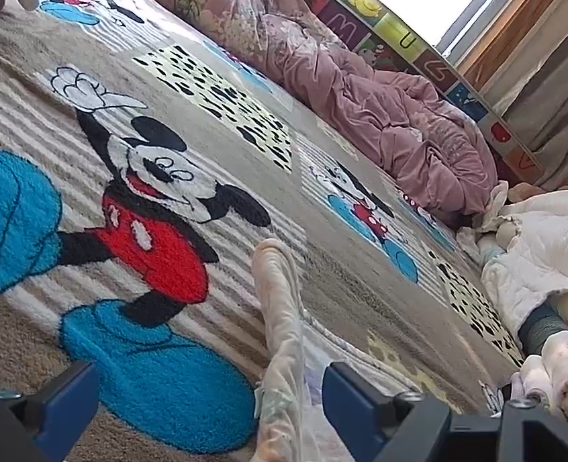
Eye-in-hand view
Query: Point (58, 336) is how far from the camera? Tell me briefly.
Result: Depth: 20.2 cm.
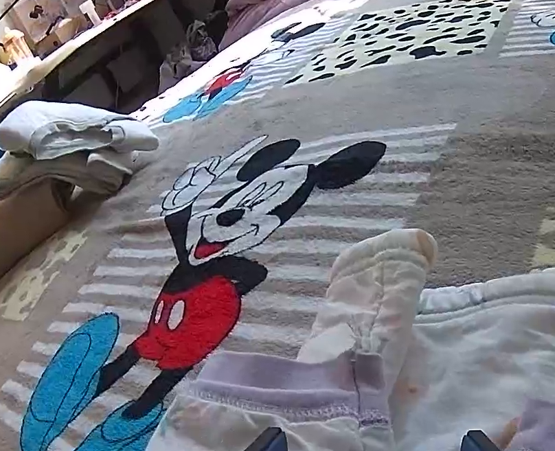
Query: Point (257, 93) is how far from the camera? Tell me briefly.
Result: Depth: 69.1 cm.
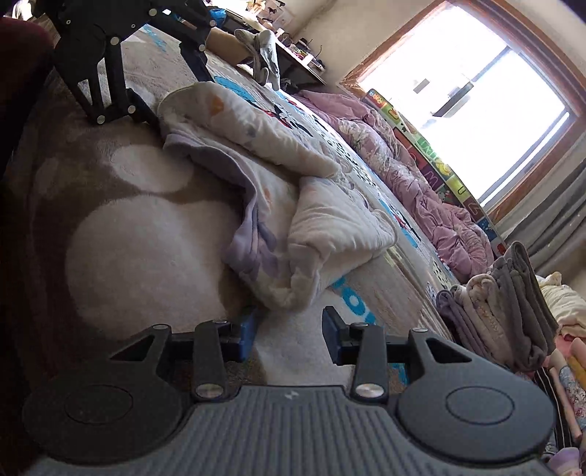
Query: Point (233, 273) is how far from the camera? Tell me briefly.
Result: Depth: 16.5 cm.
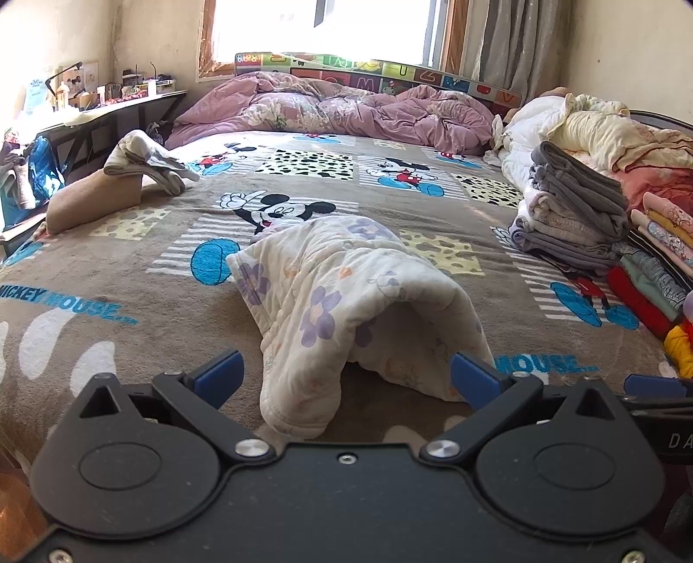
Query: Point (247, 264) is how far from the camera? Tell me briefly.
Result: Depth: 37.6 cm.
